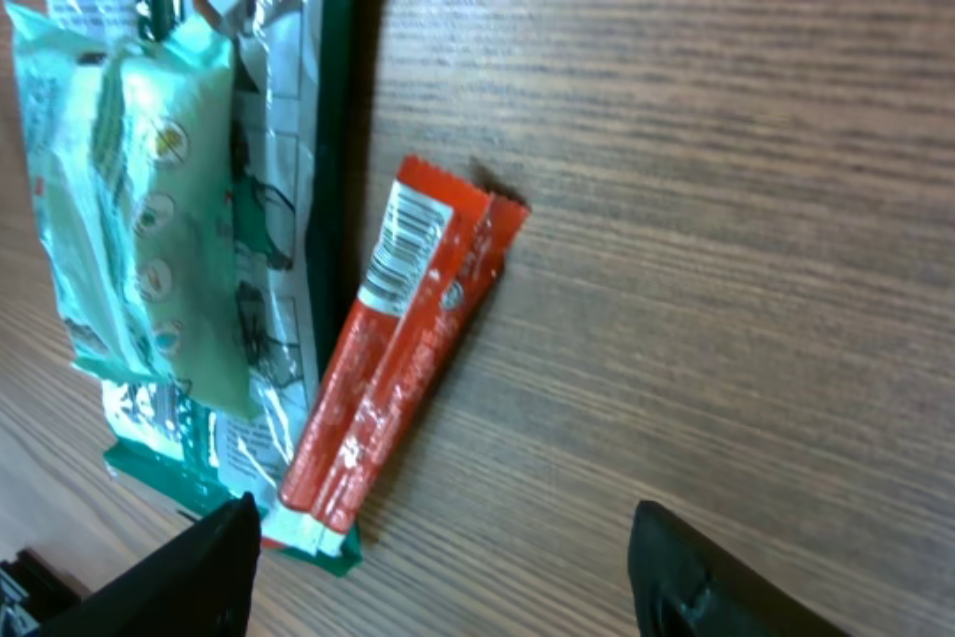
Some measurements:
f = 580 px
**Question:** Which way could the pale green plastic packet located at x=124, y=99 slide in the image and risk hitting the red snack packet located at x=451, y=294, right or left?
**Answer:** right

**Question:** If the red snack packet located at x=451, y=294 and the pale green plastic packet located at x=124, y=99 swapped places, on which side of the pale green plastic packet located at x=124, y=99 would the red snack packet located at x=451, y=294 then be in the image, right or left?
**Answer:** left

**Question:** Scanning the photo from top to bottom, do you reach the red snack packet located at x=451, y=294 after the pale green plastic packet located at x=124, y=99?
**Answer:** yes

